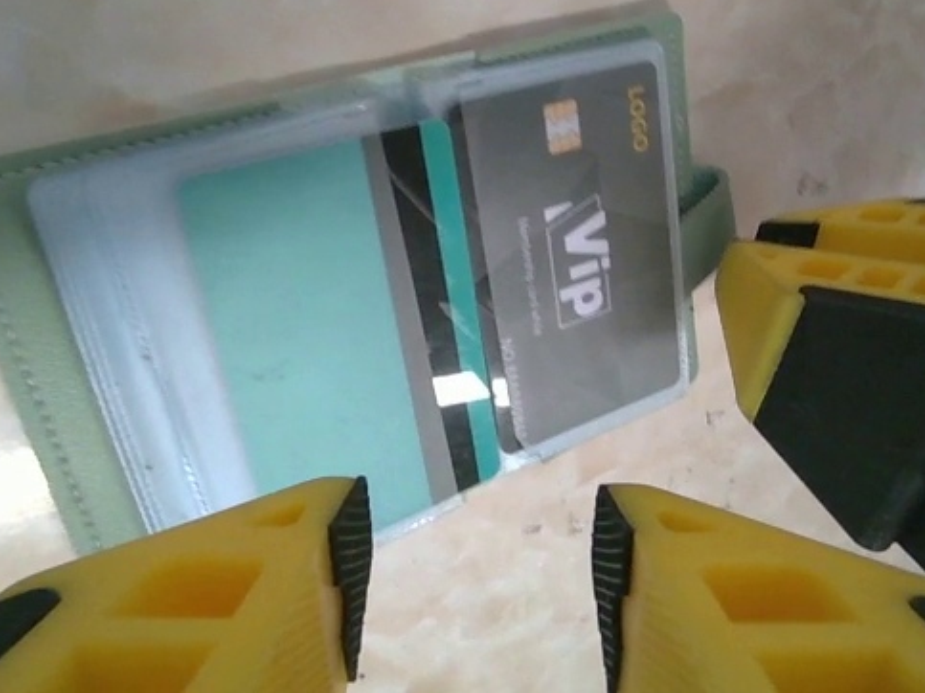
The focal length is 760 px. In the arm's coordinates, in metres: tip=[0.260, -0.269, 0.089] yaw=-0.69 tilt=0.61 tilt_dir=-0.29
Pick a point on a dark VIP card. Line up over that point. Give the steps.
Dark VIP card: pixel (560, 159)
Where the gripper would land: (298, 348)
Gap right in the picture ≈ 0.062 m
Gap up in the picture ≈ 0.035 m
Picture right, in the arm's axes = (cos(yaw), sin(yaw)) = (cos(-0.69), sin(-0.69)) = (0.771, -0.637)
Picture up, in the arm's axes = (-sin(yaw), cos(yaw)) = (0.637, 0.771)
Move = gap right × picture right + gap up × picture up = 0.062 × (0.771, -0.637) + 0.035 × (0.637, 0.771) = (0.070, -0.013) m
Target = tip + move = (0.260, -0.269) + (0.070, -0.013) = (0.330, -0.282) m
Distance to move = √(0.070² + (-0.013)²) = 0.071 m
Lined up to begin with (within 0.02 m)? 0.071 ≥ 0.02, so no
